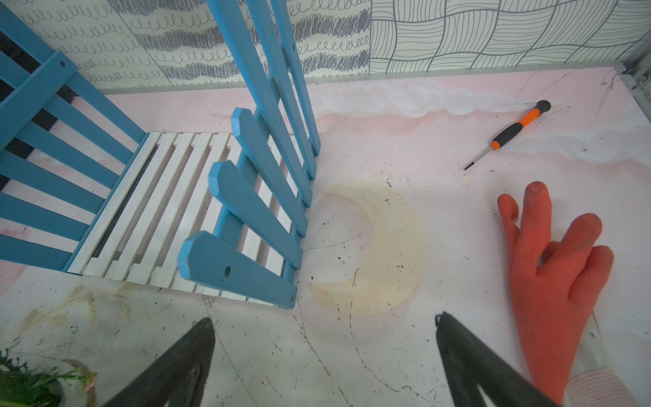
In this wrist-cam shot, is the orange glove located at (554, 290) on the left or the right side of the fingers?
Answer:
right
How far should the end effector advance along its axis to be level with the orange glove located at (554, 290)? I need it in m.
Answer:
0.078
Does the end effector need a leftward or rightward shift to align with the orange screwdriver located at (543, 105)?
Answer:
right
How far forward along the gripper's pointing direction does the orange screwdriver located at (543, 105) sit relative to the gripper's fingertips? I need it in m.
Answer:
0.249
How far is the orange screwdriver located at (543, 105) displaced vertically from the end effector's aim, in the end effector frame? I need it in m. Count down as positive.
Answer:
-0.059
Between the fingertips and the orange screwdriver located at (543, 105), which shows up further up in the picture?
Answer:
the orange screwdriver located at (543, 105)
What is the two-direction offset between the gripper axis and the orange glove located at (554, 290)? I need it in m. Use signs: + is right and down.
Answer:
0.193, 0.061
